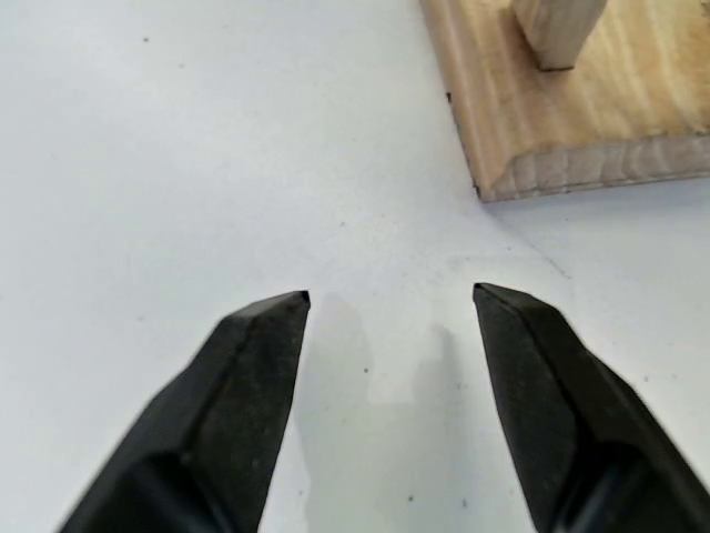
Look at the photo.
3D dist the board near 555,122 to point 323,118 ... 0.088 m
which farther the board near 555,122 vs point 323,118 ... point 323,118
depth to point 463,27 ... 0.125 m
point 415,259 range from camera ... 0.126 m
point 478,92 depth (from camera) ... 0.121 m
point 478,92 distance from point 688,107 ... 0.067 m
